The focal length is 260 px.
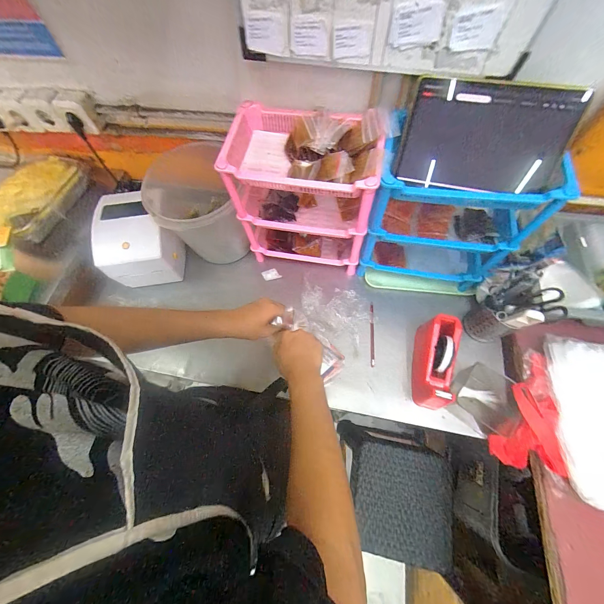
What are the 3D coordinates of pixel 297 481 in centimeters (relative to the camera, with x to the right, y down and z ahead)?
(-0.5, 20.4, 29.8)

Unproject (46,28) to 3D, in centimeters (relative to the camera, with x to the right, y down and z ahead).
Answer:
(-52.4, -56.0, 53.8)

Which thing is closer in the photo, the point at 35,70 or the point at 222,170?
the point at 222,170

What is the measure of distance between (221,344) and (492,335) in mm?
659

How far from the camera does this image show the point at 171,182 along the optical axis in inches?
33.69

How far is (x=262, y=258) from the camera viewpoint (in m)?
0.776

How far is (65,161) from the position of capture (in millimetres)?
798

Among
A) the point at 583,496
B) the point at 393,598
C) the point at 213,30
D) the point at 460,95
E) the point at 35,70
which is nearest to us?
the point at 460,95

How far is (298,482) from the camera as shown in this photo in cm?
29.7

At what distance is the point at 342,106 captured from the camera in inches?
22.66

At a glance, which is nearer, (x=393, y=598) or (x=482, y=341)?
(x=482, y=341)

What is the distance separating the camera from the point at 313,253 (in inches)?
28.58

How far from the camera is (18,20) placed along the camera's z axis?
53.6cm

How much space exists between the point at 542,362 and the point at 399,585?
111.1 centimetres

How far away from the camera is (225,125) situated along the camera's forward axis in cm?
65.3

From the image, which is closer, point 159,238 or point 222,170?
point 222,170

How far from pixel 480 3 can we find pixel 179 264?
0.768 metres

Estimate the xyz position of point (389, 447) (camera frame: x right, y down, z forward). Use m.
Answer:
(0.268, 0.444, 0.803)

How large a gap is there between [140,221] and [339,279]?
54.5cm

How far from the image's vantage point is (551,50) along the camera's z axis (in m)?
0.433

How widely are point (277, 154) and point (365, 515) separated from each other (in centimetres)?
97.3

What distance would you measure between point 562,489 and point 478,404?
7.16 inches

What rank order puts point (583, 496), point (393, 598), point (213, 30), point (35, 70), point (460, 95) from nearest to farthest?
point (460, 95) < point (583, 496) < point (213, 30) < point (35, 70) < point (393, 598)
